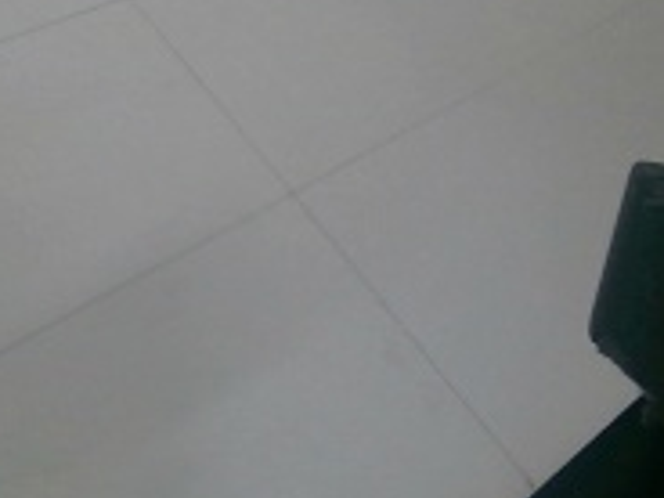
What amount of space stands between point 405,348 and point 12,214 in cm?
11.8

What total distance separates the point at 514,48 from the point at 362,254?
121 millimetres

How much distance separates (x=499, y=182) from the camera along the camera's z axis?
0.279 m

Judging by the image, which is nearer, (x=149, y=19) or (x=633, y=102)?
(x=149, y=19)

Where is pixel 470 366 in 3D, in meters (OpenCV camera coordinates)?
(0.038, 0.034, 0.238)

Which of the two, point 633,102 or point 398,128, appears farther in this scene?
point 633,102

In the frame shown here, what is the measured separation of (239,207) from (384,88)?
0.256 ft

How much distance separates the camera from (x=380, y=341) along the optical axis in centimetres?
23.2

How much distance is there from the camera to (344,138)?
0.870 feet

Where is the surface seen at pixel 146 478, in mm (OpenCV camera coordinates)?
(-45, 56, 187)

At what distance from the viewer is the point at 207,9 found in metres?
0.274

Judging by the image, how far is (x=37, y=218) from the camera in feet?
0.689

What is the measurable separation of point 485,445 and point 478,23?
16.8 centimetres

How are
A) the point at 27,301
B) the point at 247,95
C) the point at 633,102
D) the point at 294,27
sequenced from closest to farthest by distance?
the point at 27,301 < the point at 247,95 < the point at 294,27 < the point at 633,102

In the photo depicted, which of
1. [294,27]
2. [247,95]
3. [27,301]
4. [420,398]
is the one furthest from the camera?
[294,27]

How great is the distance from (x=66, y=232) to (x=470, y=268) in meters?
0.125

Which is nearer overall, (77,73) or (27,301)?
(27,301)

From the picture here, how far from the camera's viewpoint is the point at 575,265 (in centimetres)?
27.2

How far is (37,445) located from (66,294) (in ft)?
0.139

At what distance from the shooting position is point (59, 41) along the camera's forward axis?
244 mm

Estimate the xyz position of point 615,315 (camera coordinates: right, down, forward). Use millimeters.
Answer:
(30, 7, 94)

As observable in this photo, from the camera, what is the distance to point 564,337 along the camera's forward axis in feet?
0.840

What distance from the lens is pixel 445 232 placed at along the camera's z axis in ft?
0.853
